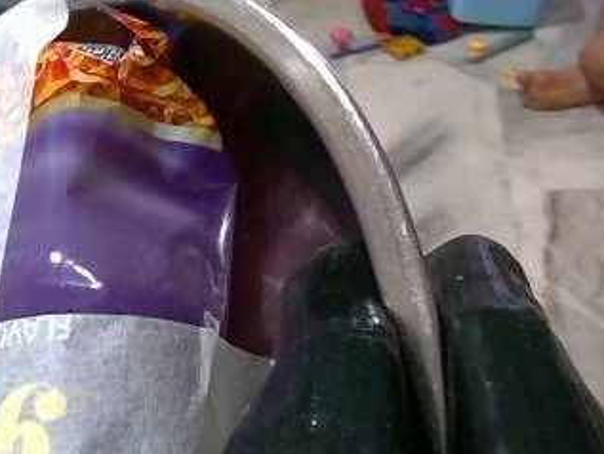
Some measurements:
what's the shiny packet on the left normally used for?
it's normally used to hold snack food and keep it fresh.
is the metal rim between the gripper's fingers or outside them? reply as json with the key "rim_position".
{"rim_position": "between fingers"}
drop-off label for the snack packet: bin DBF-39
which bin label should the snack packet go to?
the snack packet should go to bin DBF-39.
For this image, determine the depth of point [364, 271]. [cm] Reply in plain English.
The depth is 8.5 cm.
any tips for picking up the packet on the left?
grip it gently, don't crush it
